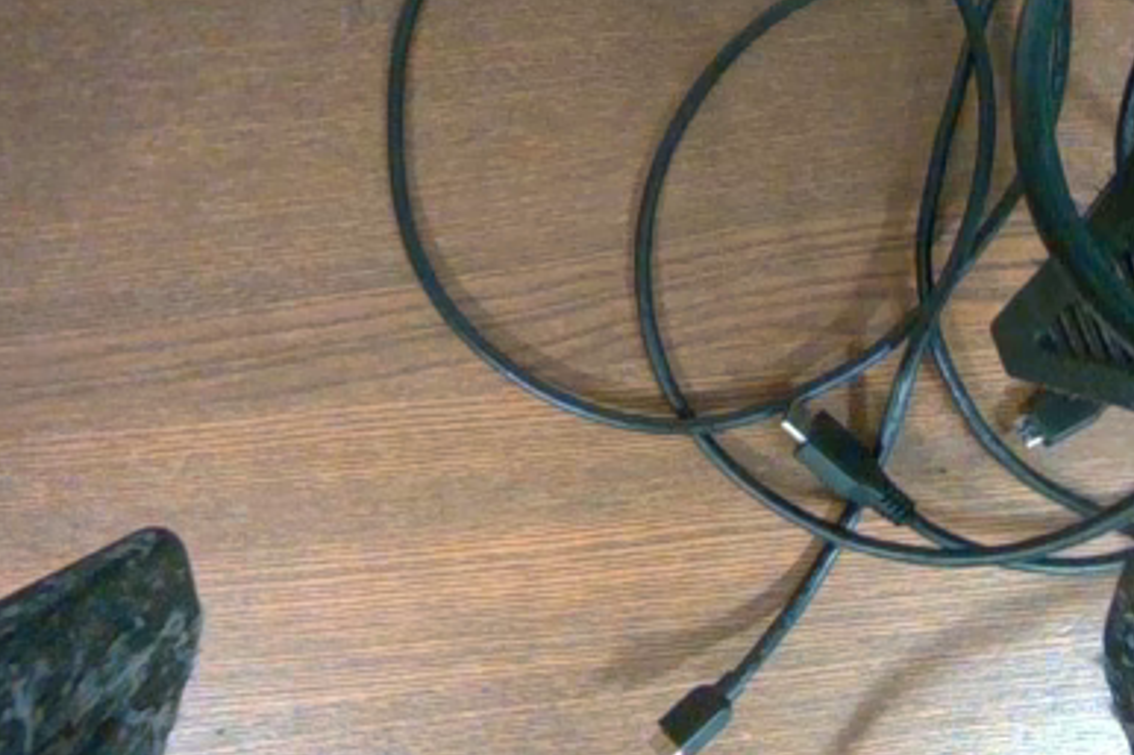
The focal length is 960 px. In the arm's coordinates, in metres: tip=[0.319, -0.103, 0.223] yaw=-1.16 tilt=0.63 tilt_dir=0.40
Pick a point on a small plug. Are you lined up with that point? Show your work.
Small plug: pixel (829, 448)
Going straight down, the gripper lands at: (662, 472)
Error right in the image ≈ 0.056 m
Error up in the image ≈ 0.009 m
Image right, in the arm's axes = (cos(yaw), sin(yaw)) = (cos(-1.16), sin(-1.16)) = (0.399, -0.917)
Image up, in the arm's axes = (-sin(yaw), cos(yaw)) = (0.917, 0.399)
Move = error right * image right + error up * image up = 0.056 * (0.399, -0.917) + 0.009 * (0.917, 0.399) = (0.031, -0.048) m
Goal = tip + move = (0.319, -0.103) + (0.031, -0.048) = (0.350, -0.151) m
Distance to move = sqrt(0.031^2 + (-0.048)^2) = 0.057 m
Lined up (within 0.02 m)? 0.057 >= 0.02, so no
